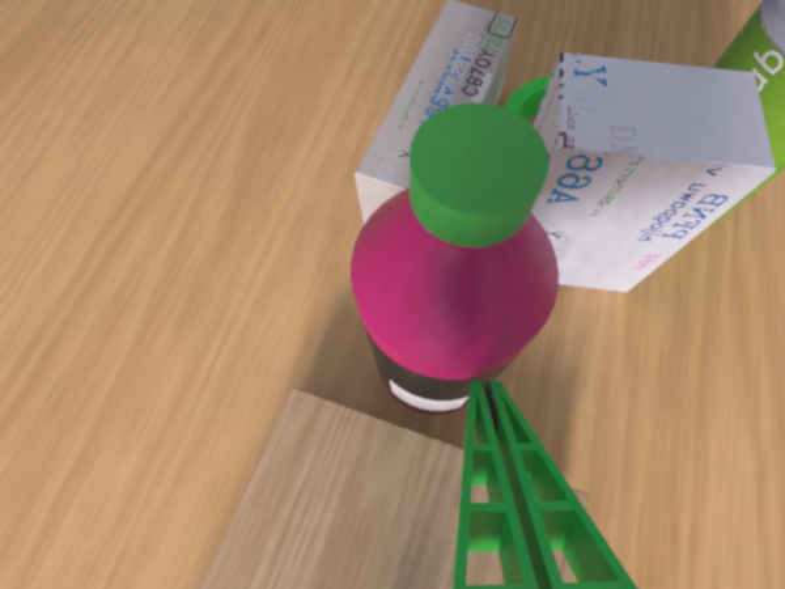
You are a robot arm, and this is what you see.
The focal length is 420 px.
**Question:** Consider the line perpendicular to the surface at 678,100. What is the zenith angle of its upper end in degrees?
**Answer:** 0

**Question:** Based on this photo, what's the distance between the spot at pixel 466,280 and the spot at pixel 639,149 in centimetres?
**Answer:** 10.4

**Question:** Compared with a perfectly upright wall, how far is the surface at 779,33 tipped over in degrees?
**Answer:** 44

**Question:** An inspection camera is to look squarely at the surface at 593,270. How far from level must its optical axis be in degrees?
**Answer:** 0

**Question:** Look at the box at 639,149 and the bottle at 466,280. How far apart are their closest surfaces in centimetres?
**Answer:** 3.2

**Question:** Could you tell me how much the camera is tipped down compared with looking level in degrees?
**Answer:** 67

